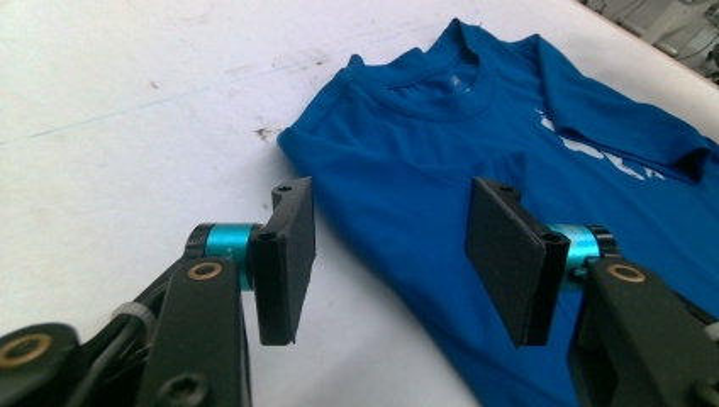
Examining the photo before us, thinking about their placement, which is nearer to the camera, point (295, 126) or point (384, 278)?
point (384, 278)

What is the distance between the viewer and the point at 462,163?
0.666 ft

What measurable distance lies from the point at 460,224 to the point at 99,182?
0.495 feet

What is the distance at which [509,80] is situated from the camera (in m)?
0.28

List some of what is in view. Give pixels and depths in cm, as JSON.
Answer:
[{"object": "shirt", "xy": [509, 170], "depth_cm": 21.0}]

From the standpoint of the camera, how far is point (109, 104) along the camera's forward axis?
6.41 inches

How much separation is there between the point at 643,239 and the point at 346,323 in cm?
18.7

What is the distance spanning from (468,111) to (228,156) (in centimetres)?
15.2

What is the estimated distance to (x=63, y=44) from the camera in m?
0.18

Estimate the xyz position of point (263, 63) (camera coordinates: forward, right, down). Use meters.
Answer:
(0.216, -0.055, -0.082)

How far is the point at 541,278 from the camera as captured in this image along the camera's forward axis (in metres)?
0.08

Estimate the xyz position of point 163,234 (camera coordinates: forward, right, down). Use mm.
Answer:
(131, -70, 12)

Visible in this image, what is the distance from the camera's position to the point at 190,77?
190 mm

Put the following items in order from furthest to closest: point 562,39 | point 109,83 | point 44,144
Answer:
point 562,39 > point 109,83 > point 44,144

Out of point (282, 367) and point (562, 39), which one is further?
point (562, 39)

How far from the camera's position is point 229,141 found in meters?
0.17

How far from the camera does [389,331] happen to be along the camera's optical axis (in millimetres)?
133

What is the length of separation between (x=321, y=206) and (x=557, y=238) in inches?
3.79
